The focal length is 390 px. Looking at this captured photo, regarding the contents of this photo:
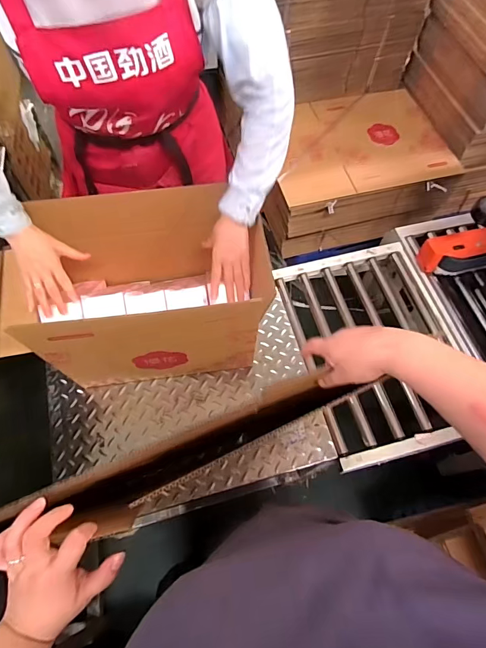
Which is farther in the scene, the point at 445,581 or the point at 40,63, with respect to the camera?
the point at 40,63

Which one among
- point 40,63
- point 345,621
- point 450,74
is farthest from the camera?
point 450,74

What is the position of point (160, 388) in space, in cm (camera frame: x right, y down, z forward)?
(-21.6, 16.8, 102.3)

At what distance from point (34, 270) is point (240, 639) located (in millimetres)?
717

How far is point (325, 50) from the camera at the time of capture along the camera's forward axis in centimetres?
154.5

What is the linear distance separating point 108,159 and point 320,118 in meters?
1.170

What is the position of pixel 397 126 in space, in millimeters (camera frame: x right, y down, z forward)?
(656, -837, 1665)

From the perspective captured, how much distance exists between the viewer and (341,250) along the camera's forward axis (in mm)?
1718

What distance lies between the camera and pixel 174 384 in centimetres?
103.3

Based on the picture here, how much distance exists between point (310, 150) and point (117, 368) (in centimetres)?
112.1

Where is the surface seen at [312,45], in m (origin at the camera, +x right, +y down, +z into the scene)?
(0.264, -1.062, 1.503)

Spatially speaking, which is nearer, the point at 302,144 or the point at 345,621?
the point at 345,621

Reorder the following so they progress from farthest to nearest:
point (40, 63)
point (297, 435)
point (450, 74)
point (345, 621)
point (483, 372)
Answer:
point (450, 74), point (297, 435), point (40, 63), point (483, 372), point (345, 621)

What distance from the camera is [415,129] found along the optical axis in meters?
1.650

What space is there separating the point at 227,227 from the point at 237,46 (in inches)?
11.25

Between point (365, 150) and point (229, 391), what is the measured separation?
113.1 cm

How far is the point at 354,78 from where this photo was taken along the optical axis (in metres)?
1.697

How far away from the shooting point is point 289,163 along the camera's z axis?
150.2cm

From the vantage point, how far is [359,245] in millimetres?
1725

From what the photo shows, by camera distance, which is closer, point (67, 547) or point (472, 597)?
point (472, 597)

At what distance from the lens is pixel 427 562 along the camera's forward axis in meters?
0.277

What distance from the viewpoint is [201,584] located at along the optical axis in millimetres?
296

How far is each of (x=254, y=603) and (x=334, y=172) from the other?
1488mm
